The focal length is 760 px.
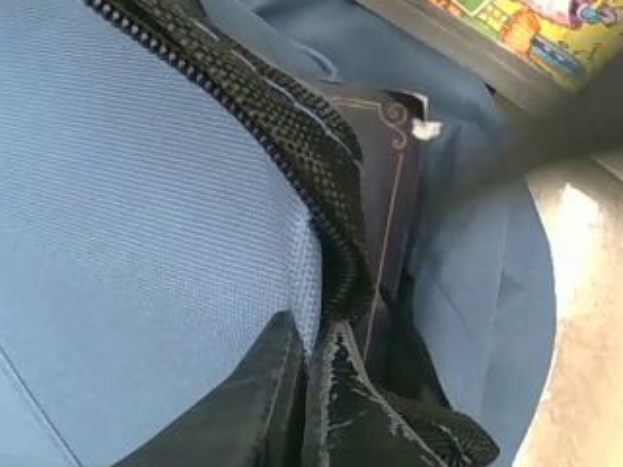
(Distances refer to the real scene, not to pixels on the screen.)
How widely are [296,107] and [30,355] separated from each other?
140mm

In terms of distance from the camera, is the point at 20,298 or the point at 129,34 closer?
the point at 129,34

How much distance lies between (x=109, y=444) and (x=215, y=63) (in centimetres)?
13.5

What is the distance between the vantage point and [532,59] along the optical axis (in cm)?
27.3

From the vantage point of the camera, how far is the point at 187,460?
8.1 cm

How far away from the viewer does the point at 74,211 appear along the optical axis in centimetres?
19.6

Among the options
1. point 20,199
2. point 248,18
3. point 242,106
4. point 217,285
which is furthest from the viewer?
point 248,18

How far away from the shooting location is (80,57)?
171mm

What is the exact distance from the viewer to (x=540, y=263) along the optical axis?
28.8cm

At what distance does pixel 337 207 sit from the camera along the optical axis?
0.409 ft

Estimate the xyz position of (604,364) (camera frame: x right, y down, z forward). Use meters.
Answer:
(0.126, 0.057, 0.321)

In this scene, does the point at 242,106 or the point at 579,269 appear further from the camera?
the point at 579,269

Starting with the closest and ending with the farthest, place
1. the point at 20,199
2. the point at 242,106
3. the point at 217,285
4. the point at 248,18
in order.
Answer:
the point at 242,106
the point at 217,285
the point at 20,199
the point at 248,18

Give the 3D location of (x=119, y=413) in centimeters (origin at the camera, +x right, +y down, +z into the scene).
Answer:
(-5.1, 4.8, 20.9)

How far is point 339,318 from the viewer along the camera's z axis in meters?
0.14

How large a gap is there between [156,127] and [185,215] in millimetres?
20

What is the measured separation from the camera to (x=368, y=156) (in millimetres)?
282

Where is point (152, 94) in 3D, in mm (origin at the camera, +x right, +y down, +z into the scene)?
(-33, -30, 162)

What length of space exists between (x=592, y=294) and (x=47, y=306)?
0.22 metres

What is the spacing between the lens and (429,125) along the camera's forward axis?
0.29m

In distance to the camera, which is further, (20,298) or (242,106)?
(20,298)

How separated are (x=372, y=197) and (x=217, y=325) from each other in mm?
119

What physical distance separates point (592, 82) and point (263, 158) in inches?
2.42
